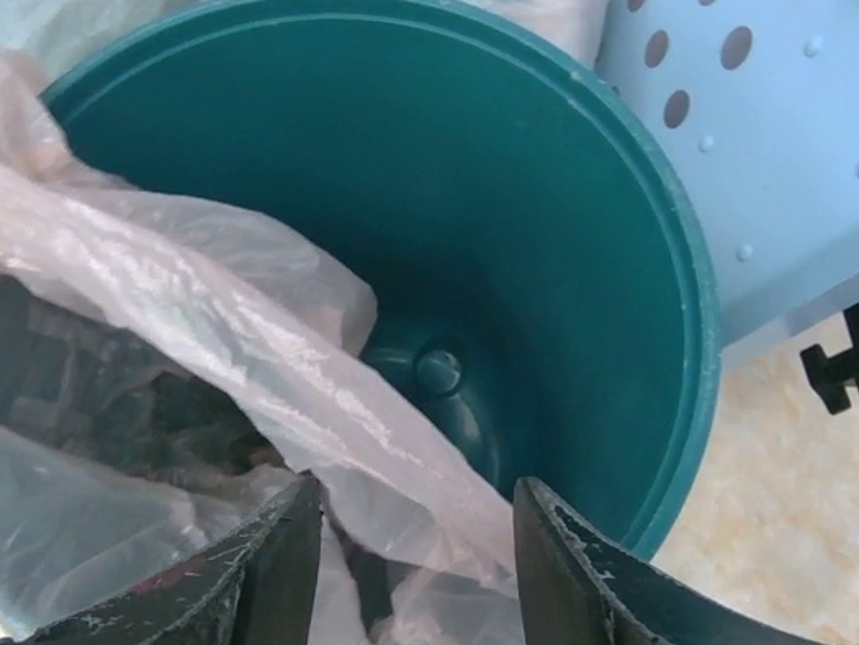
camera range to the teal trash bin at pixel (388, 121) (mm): 297
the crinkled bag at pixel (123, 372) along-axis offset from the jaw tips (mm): 113
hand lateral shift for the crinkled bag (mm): 122 left
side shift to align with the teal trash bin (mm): 15 left
